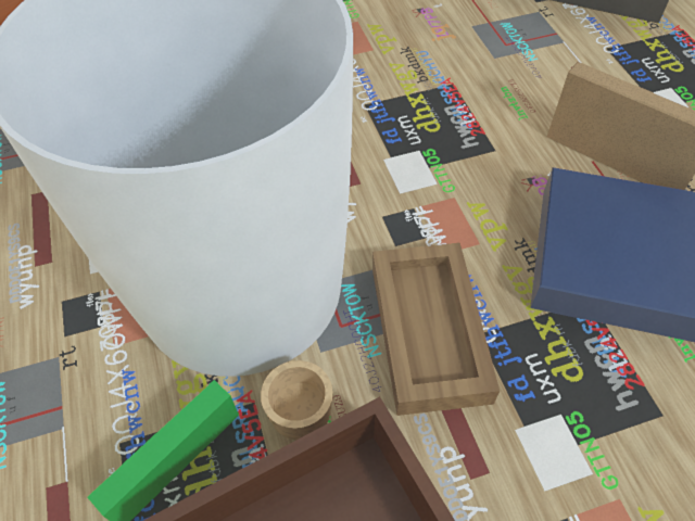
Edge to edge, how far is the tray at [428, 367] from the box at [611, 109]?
About 0.113 m.
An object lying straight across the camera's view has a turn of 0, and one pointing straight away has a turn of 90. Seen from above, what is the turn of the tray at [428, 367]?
About 83°.
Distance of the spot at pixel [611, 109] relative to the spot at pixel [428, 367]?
About 0.183 m.
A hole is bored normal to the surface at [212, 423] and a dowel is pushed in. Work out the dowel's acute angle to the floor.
About 0°.
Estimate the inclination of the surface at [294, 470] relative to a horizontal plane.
About 90°.
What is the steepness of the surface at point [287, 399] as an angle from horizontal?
About 0°.
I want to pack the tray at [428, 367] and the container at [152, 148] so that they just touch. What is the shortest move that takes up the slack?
About 0.016 m.
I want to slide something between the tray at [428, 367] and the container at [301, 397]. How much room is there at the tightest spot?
About 0.029 m.
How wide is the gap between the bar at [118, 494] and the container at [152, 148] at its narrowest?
About 0.010 m.
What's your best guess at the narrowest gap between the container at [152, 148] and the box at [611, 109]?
About 0.153 m.
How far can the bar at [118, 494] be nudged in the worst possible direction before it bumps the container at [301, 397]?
About 0.013 m.
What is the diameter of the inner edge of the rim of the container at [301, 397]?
About 0.026 m.
